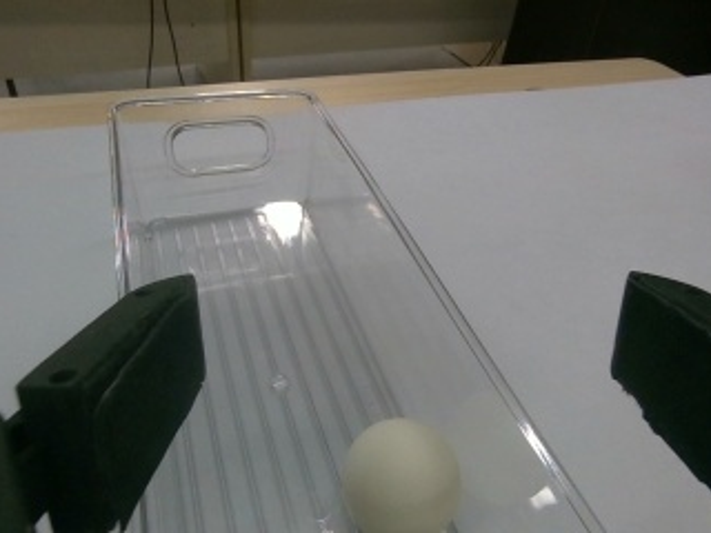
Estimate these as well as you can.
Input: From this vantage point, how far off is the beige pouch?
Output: Not in view.
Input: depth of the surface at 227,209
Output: Approximately 29.2 cm.
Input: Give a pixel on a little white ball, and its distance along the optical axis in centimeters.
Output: 401,478, 14.4 cm
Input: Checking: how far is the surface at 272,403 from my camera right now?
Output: Approximately 20.9 cm.
